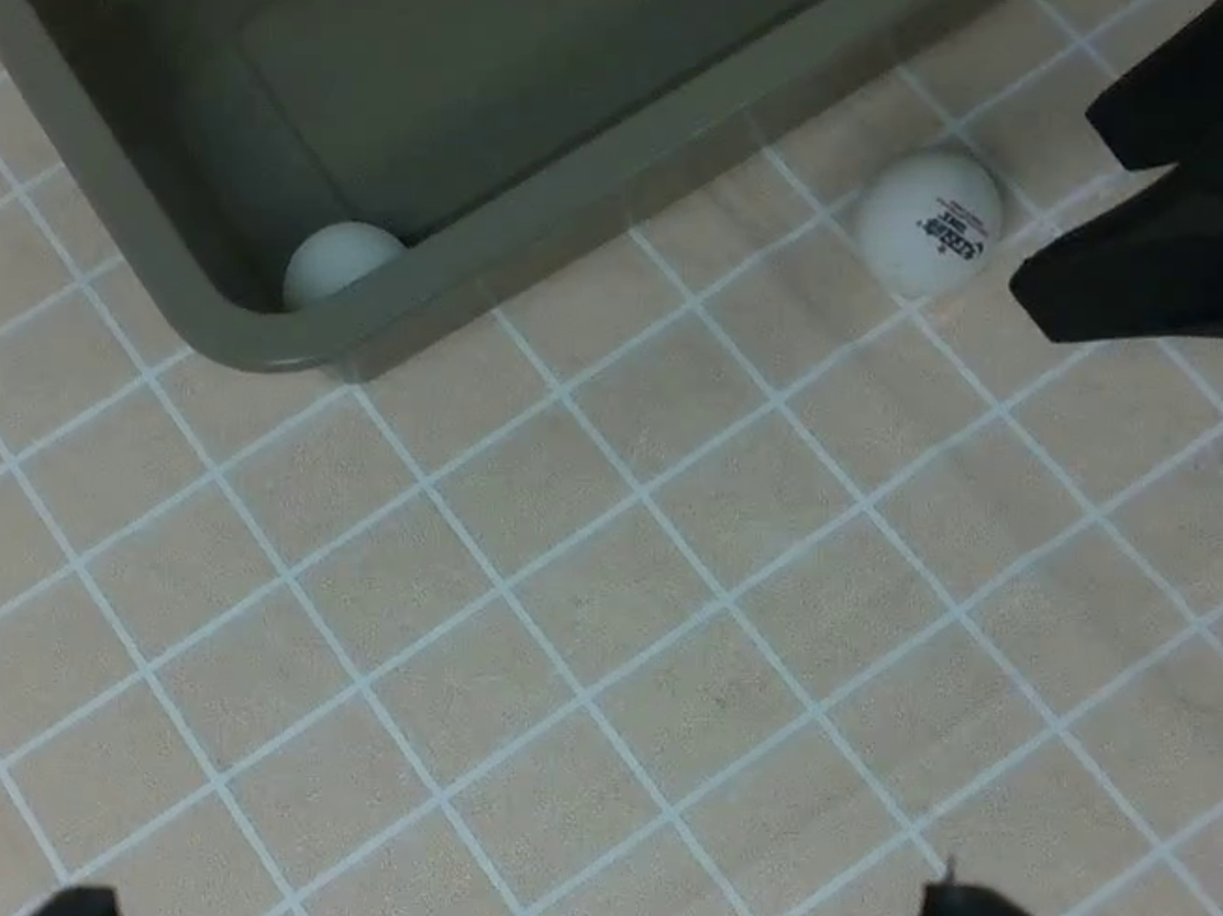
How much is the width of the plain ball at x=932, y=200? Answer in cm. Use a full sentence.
For the plain ball at x=932, y=200, the width is 4.0 centimeters.
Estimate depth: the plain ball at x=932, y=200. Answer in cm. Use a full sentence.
Looking through the camera, the plain ball at x=932, y=200 is about 46.3 centimeters away.
